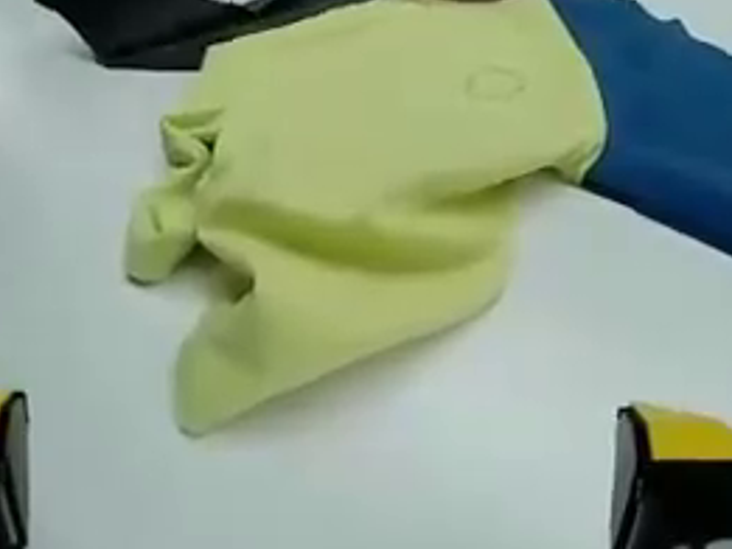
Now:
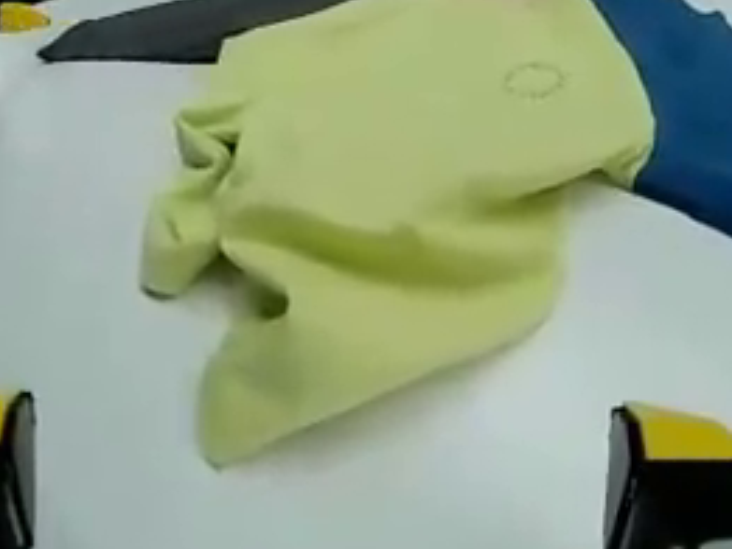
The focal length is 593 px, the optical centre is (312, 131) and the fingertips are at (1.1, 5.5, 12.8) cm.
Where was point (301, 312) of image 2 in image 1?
[268, 292]
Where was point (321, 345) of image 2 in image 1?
[287, 322]
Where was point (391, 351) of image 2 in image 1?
[350, 328]
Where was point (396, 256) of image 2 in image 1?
[357, 243]
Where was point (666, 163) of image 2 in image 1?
[616, 161]
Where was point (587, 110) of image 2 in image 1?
[544, 111]
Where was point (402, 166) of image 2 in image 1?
[367, 163]
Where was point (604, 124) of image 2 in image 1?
[559, 124]
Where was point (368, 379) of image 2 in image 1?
[329, 353]
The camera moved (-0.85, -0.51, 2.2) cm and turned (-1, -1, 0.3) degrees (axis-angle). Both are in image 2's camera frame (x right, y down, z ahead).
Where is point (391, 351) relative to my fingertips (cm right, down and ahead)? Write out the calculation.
Same point in image 1: (350, 328)
Lens distortion: too large to triangulate
Depth by eye: about 18.8 cm
Right of the camera: about 2.6 cm
Down from the camera: about 7.4 cm
Offset = (right, down, depth) - fingertips = (2.6, 7.4, 18.8) - (1.1, 5.5, 12.8) = (1.5, 1.9, 6.0) cm
Between the fingers? no
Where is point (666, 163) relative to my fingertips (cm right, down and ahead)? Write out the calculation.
Same point in image 1: (616, 161)
Lens distortion: too large to triangulate
Depth by eye: about 22.3 cm
Right of the camera: about 15.2 cm
Down from the camera: about 1.4 cm
Offset = (right, down, depth) - fingertips = (15.2, 1.4, 22.3) - (1.1, 5.5, 12.8) = (14.1, -4.1, 9.5) cm
Between the fingers? no
